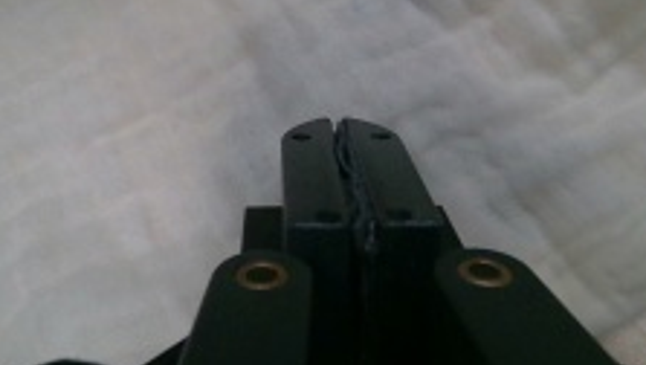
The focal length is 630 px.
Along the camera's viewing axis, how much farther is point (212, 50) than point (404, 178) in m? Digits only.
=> 0.042
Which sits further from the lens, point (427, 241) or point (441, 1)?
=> point (441, 1)
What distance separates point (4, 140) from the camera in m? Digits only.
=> 0.120
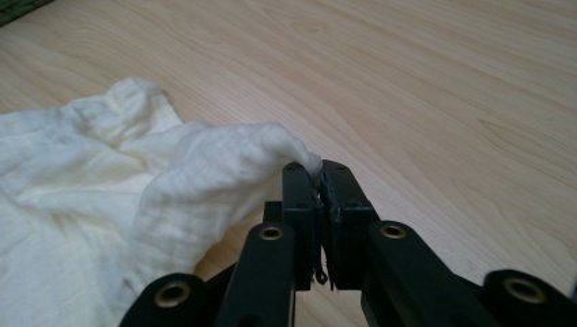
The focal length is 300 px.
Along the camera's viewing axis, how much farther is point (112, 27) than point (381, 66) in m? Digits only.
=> 0.055
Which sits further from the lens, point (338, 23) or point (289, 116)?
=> point (338, 23)
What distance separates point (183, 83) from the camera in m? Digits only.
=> 0.246
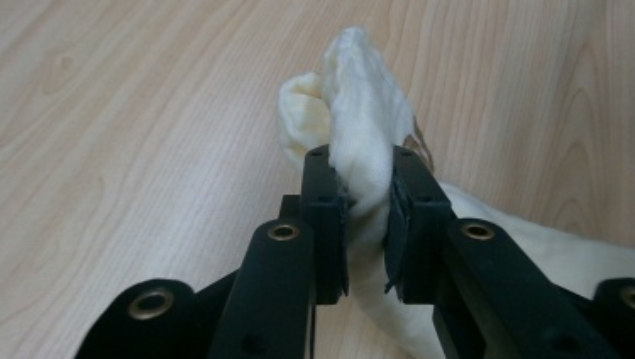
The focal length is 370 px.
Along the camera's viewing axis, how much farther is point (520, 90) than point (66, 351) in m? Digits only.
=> 0.055
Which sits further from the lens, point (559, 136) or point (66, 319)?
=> point (559, 136)
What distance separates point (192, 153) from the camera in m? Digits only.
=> 0.202
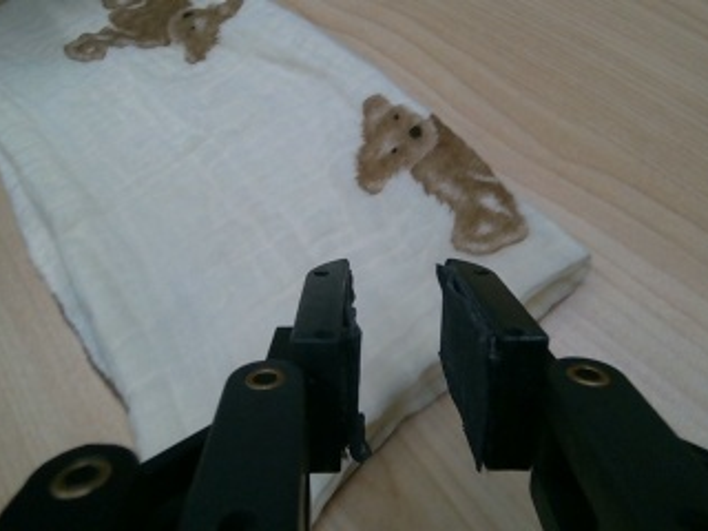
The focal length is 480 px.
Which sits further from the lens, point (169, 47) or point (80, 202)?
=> point (169, 47)
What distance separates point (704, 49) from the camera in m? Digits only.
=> 0.195
